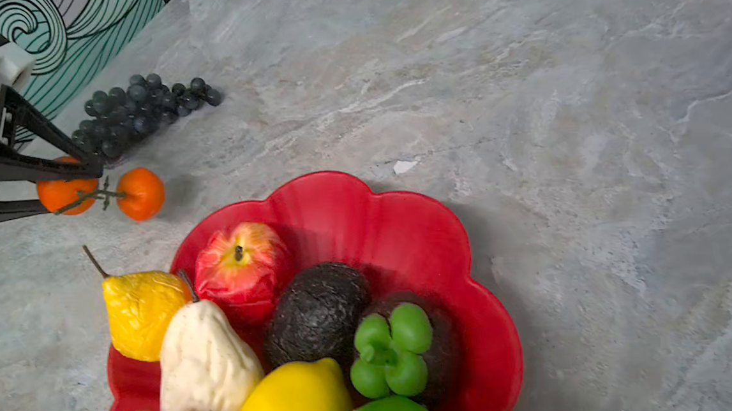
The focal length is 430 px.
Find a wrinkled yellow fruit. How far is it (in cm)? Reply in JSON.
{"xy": [143, 311], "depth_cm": 26.4}
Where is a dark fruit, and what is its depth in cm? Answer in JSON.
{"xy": [392, 351], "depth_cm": 21.8}
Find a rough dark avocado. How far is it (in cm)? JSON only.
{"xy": [316, 311], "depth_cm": 25.5}
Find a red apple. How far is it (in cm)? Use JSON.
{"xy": [240, 262], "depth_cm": 27.8}
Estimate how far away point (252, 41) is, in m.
0.592
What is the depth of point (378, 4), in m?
0.546
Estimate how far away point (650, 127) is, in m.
0.323
